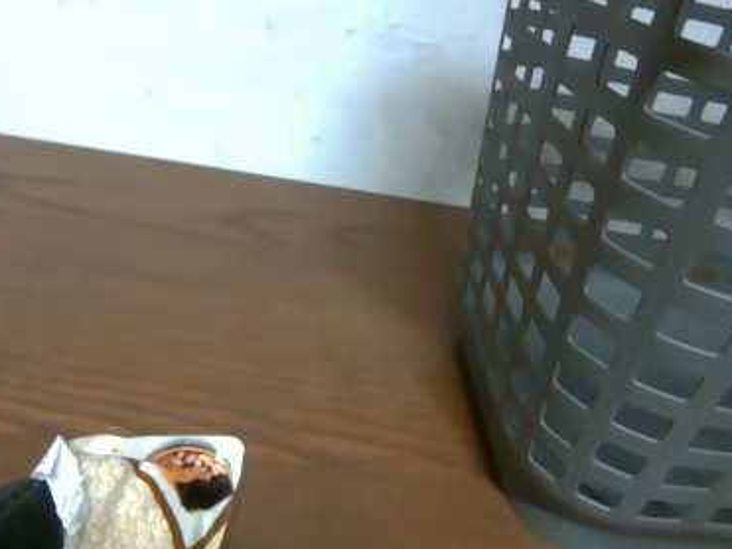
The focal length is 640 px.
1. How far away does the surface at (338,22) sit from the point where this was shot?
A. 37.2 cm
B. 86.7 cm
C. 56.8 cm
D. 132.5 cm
C.
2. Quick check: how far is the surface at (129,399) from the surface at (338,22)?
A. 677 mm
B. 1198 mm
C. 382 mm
C.
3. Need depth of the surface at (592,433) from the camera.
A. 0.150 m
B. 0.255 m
B.
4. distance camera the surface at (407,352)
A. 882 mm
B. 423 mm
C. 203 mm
B.
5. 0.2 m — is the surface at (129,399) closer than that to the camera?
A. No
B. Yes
A.
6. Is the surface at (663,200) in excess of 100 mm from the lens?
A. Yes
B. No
A.
